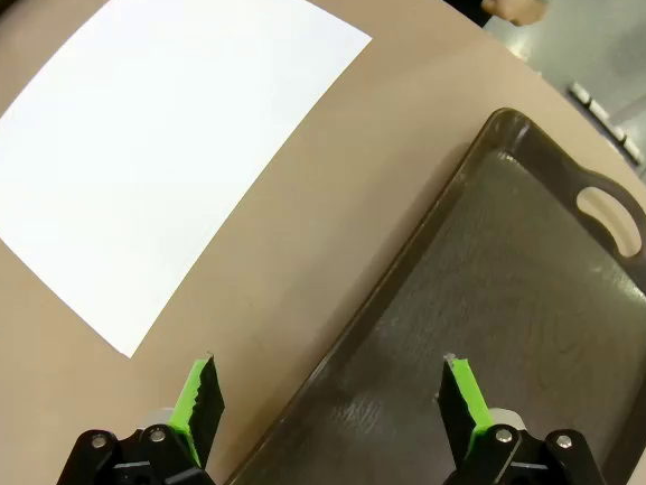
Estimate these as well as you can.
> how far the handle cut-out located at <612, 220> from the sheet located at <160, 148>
37.1 cm.
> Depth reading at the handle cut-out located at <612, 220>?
29.2 cm.
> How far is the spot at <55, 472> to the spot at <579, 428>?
39.8 cm.
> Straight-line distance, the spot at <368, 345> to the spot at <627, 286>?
24.7 cm.
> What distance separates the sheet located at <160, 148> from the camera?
25.8 cm.
